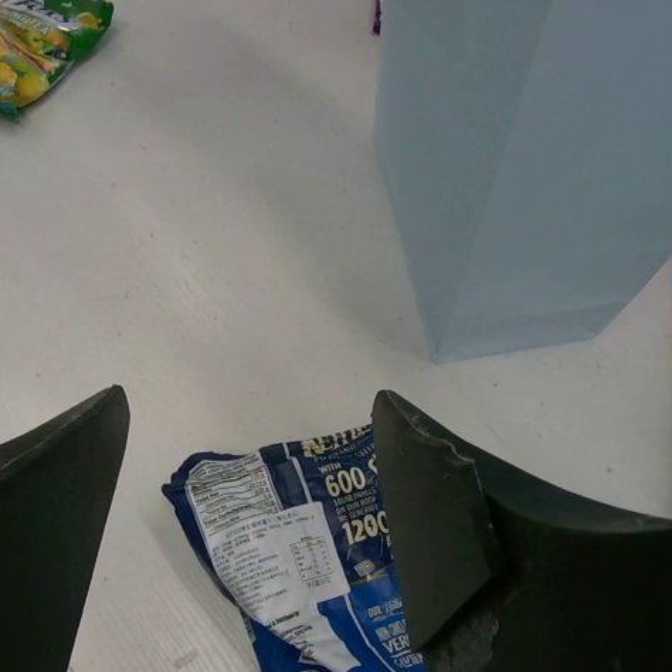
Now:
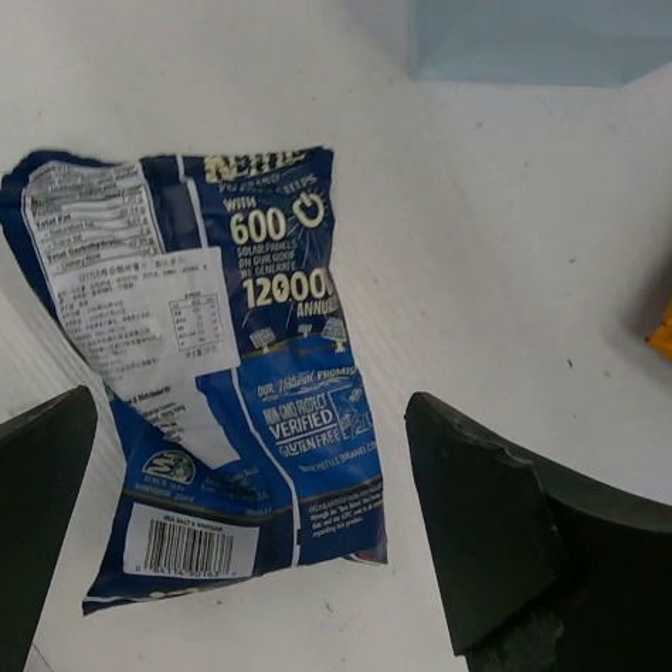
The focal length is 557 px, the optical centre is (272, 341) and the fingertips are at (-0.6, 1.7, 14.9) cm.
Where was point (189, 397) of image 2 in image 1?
[314, 619]
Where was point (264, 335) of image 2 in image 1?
[365, 565]
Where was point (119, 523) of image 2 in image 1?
out of view
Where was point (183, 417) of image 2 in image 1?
[311, 635]
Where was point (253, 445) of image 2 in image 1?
[371, 657]
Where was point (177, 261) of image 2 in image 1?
[292, 515]
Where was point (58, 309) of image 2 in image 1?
[213, 560]
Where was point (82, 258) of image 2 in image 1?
[228, 520]
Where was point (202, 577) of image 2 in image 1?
out of view
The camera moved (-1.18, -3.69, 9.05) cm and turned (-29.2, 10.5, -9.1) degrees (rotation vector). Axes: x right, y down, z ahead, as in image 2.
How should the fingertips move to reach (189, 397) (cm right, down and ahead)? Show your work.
Same point in image 1: (314, 619)
Lens distortion: small
Without the rotation = (314, 619) rotated by (29.2, -10.5, 9.1) degrees = (192, 311)
Disparity in y = 311 - 397 = -86 px
Pixels from centre = 311 - 341 = -30 px
Depth = (focal length * move down - pixels from centre * move ahead) / disparity = (557 * (-3.69) - (-30) * 9.05) / (-86) = (-2055.33 - (-271.5)) / (-86) = -1783.83 / (-86) = 20.7 cm
Right of the camera = (x - centre x) * depth / focal length = (189 - 272) * 20.7 / 557 = -3.1 cm
Down from the camera = (y - centre y) * depth / focal length = (397 - 341) * 20.7 / 557 = 2.1 cm
From the fingertips = (right, down, depth) - fingertips = (-3.1, 2.1, 20.7) - (-0.6, 1.7, 14.9) = (-2.5, 0.4, 5.8) cm
If I closed now, would that point be between the fingertips? no
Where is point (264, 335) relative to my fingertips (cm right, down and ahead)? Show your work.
Same point in image 1: (365, 565)
Lens distortion: small
Without the rotation = (365, 565) rotated by (29.2, -10.5, 9.1) degrees = (246, 272)
Disparity in y = 272 - 335 = -63 px
Pixels from centre = 272 - 341 = -69 px
Depth = (focal length * move down - pixels from centre * move ahead) / disparity = (557 * (-3.69) - (-69) * 9.05) / (-63) = (-2055.33 - (-624.45)) / (-63) = -1430.88 / (-63) = 22.7 cm
Right of the camera = (x - centre x) * depth / focal length = (264 - 272) * 22.7 / 557 = -0.3 cm
Down from the camera = (y - centre y) * depth / focal length = (335 - 341) * 22.7 / 557 = -0.2 cm
From the fingertips = (right, down, depth) - fingertips = (-0.3, -0.2, 22.7) - (-0.6, 1.7, 14.9) = (0.3, -1.9, 7.8) cm
If I closed now, would that point be between the fingertips? no
